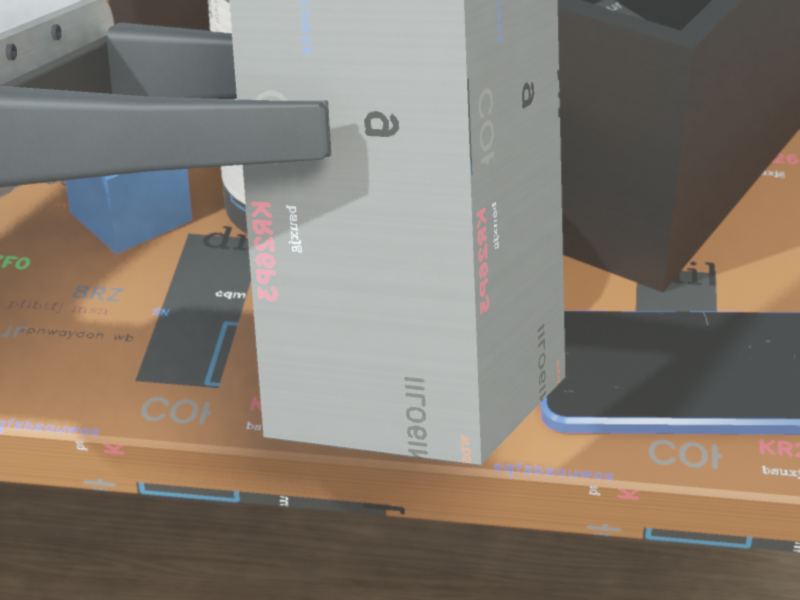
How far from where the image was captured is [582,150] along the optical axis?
72.2 centimetres

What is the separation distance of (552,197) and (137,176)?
27.4 cm

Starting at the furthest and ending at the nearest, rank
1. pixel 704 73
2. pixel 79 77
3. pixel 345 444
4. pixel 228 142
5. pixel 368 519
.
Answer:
pixel 368 519
pixel 704 73
pixel 79 77
pixel 345 444
pixel 228 142

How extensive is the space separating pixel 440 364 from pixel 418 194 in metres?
0.049

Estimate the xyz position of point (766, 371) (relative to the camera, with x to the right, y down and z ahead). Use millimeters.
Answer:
(145, 28, 688)

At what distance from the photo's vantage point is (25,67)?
0.516 m

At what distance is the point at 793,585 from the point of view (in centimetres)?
145.7

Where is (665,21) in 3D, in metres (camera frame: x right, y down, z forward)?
(0.137, -0.144, 0.896)

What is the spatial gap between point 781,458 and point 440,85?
0.893 ft

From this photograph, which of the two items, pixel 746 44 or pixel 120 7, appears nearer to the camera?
pixel 746 44

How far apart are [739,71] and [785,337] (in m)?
0.113

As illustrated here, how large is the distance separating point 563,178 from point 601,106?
4.4 cm

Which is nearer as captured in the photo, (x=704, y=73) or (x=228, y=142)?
(x=228, y=142)

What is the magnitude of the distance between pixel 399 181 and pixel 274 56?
4.9cm

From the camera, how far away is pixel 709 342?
70.2 centimetres

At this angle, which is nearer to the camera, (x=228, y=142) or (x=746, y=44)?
(x=228, y=142)

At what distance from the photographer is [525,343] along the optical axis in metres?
0.512

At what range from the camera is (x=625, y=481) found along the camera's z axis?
65.2cm

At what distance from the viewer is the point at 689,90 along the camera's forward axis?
2.222ft

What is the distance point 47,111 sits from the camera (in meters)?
0.463

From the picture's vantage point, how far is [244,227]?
2.495 ft

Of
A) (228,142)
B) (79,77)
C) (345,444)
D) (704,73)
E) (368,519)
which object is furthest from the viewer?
(368,519)

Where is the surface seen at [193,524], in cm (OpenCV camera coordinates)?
(-18.0, 19.6, 151.1)
